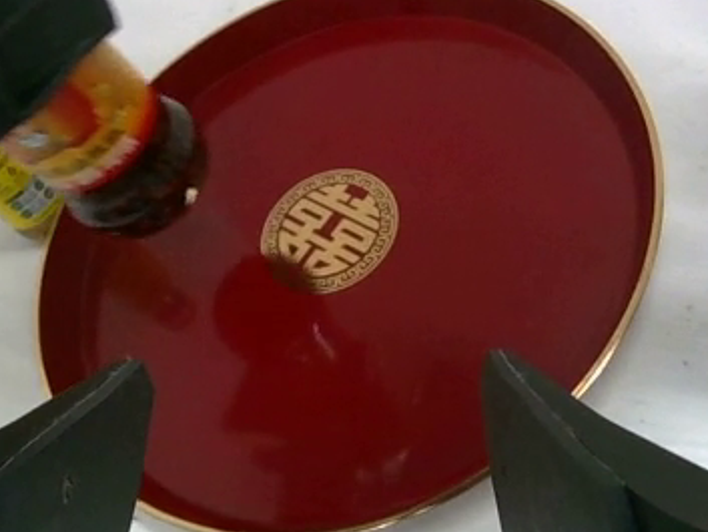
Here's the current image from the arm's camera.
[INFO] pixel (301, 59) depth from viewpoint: 45.0 centimeters
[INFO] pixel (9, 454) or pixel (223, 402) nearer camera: pixel (9, 454)
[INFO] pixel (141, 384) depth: 14.4 centimeters
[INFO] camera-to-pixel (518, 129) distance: 37.5 centimeters
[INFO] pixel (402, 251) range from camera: 36.2 centimeters
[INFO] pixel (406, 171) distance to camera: 38.4 centimeters
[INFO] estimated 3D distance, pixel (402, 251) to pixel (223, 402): 10.5 centimeters
